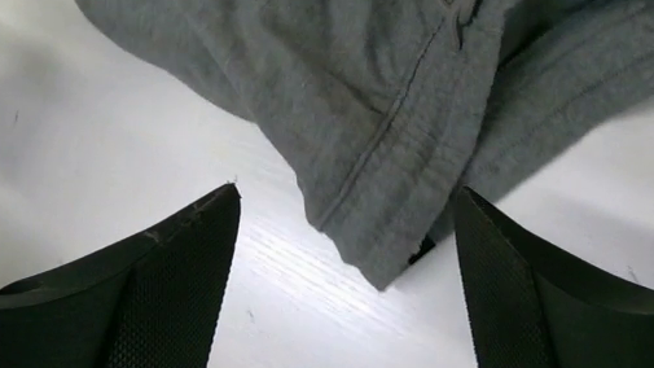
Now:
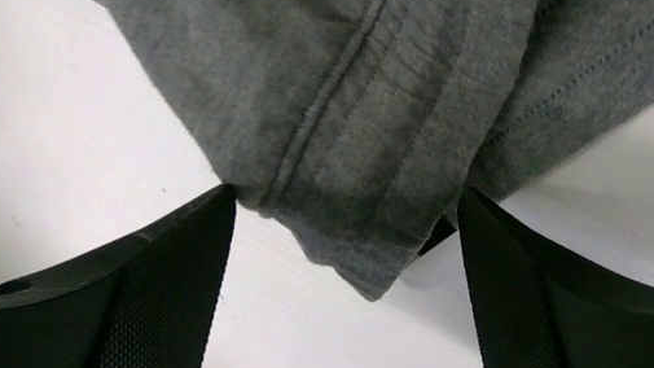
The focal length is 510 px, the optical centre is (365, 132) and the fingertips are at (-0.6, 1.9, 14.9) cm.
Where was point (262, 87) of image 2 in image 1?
[338, 139]
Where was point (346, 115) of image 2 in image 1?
[381, 161]
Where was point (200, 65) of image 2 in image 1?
[299, 127]
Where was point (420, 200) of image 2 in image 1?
[420, 212]
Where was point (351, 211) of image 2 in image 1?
[380, 217]
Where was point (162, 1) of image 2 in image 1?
[276, 92]
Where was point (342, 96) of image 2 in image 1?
[379, 150]
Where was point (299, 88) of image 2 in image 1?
[358, 142]
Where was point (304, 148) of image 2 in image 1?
[357, 177]
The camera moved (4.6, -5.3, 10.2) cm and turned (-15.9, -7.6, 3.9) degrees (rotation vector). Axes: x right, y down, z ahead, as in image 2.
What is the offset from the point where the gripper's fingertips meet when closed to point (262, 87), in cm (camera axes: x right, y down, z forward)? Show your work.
Match in image 1: (338, 139)
Lens distortion: small
With the camera's turn undone = (338, 139) rotated by (15.9, 7.6, -3.9) degrees = (402, -6)
Parallax in x = 402 − 262 = 140 px
Pixels from centre = 402 − 365 = 37 px
Depth = (focal length × move right − pixels from centre × move ahead) / parallax = (510 × 4.6 − 37 × 10.2) / 140 = (2346 − 377.4) / 140 = 1968.6 / 140 = 14.1 cm
Right of the camera = (x − centre x) × depth / focal length = (262 − 365) × 14.1 / 510 = -2.8 cm
Down from the camera = (y − centre y) × depth / focal length = (87 − 132) × 14.1 / 510 = -1.2 cm
From the fingertips = (right, down, depth) − fingertips = (-2.8, -1.2, 14.1) − (-0.6, 1.9, 14.9) = (-2.2, -3.1, -0.8) cm
Between the fingers? no
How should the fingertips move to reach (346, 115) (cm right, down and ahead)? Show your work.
Match in image 1: (381, 161)
Lens distortion: small
With the camera's turn undone = (381, 161) rotated by (15.9, 7.6, -3.9) degrees = (448, 13)
Parallax in x = 448 − 346 = 102 px
Pixels from centre = 448 − 365 = 83 px
Depth = (focal length × move right − pixels from centre × move ahead) / parallax = (510 × 4.6 − 83 × 10.2) / 102 = (2346 − 846.6) / 102 = 1499.4 / 102 = 14.7 cm
Right of the camera = (x − centre x) × depth / focal length = (346 − 365) × 14.7 / 510 = -0.5 cm
Down from the camera = (y − centre y) × depth / focal length = (115 − 132) × 14.7 / 510 = -0.5 cm
From the fingertips = (right, down, depth) − fingertips = (-0.5, -0.5, 14.7) − (-0.6, 1.9, 14.9) = (0.1, -2.4, -0.2) cm
Between the fingers? no
